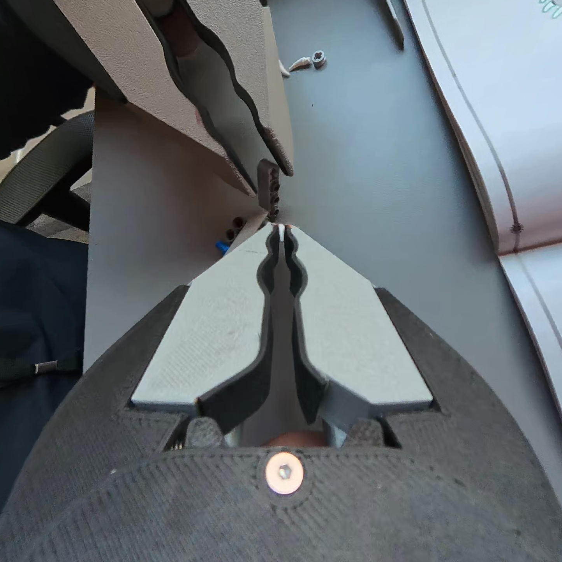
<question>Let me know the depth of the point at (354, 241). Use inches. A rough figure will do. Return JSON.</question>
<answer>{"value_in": 6}</answer>
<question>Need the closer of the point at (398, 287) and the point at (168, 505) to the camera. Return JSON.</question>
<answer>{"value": "point at (168, 505)"}</answer>
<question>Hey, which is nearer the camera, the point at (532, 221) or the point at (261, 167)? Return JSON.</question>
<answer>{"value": "point at (532, 221)"}</answer>
